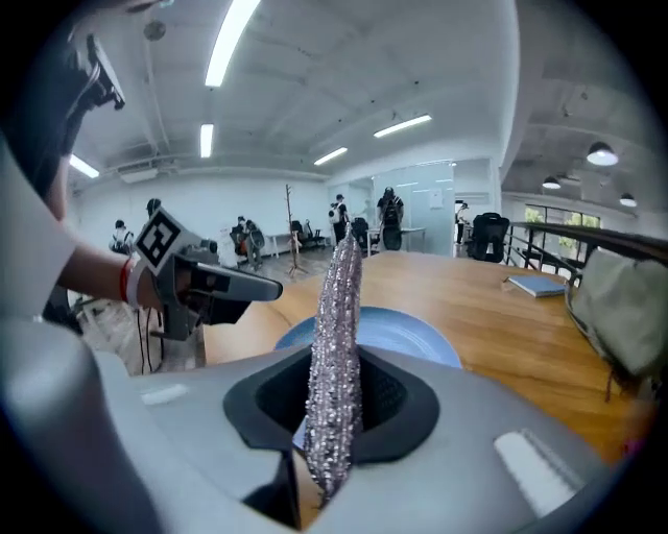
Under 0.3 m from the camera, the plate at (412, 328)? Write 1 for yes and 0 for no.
1

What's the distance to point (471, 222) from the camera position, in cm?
402 cm

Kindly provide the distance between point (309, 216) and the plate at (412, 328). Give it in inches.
208 in

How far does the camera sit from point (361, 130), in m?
3.37 m

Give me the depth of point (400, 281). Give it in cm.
48 cm

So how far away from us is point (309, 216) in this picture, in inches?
201 in

